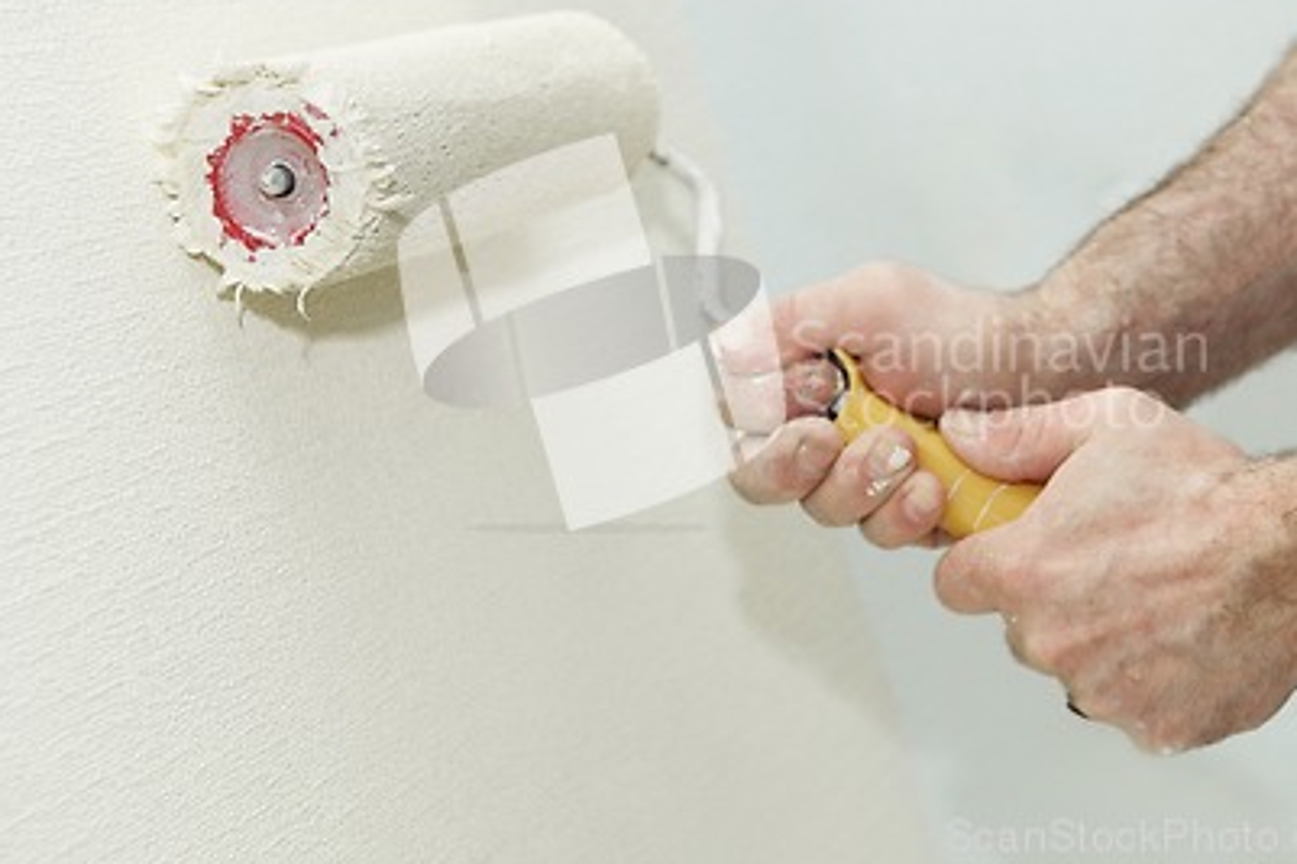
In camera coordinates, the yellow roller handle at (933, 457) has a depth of 85.0 centimetres.
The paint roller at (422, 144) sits 74.8 centimetres from the camera.
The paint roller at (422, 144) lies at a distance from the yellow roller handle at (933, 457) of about 21.6 centimetres.
